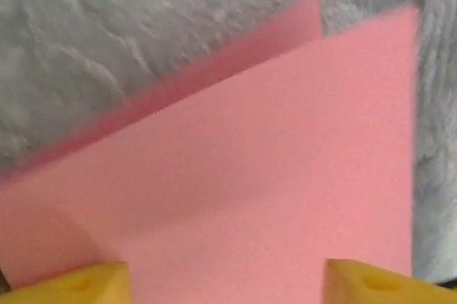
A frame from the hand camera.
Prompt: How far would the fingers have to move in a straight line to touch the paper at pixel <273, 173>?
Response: approx. 0.044 metres

